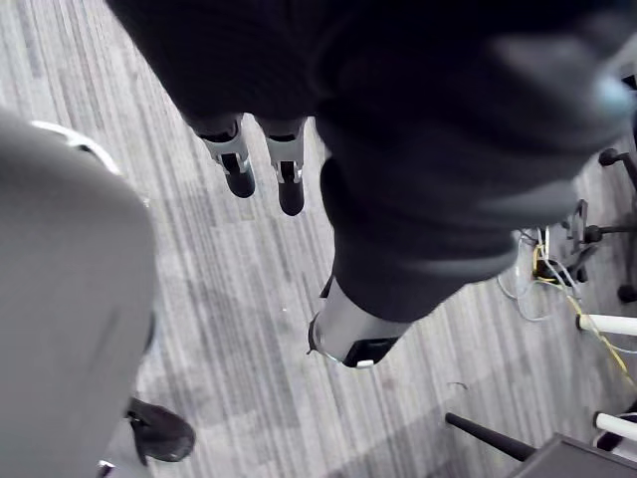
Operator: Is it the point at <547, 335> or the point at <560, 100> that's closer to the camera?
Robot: The point at <560, 100>
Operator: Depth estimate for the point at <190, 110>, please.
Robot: 8.5 cm
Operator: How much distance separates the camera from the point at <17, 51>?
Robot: 47.3 cm
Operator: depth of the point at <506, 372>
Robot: 97.1 cm
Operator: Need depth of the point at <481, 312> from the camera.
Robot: 94.1 cm
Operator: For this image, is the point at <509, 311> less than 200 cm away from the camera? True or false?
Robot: True
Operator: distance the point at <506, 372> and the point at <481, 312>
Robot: 22.2 cm
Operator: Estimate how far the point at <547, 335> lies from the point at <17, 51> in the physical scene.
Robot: 152.3 cm
